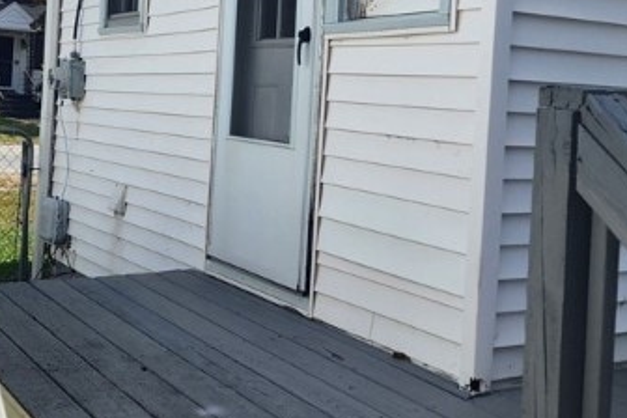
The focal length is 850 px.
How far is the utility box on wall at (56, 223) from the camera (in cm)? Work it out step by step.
Opposite edges: (55, 196), (54, 245)
True size ≈ 36.4 cm
Apparent size = √((55 − 54)² + (245 − 196)²) = 49 px
Depth = focal length × true size ÷ apparent size = 850 × 36.4 ÷ 49 = 631.4 cm
